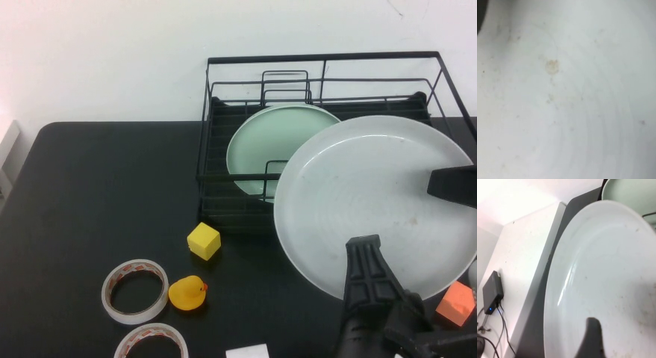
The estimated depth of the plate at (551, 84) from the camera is 18 centimetres.
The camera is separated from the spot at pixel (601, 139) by 16 centimetres.
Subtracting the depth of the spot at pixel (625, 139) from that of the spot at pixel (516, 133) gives 4 centimetres.
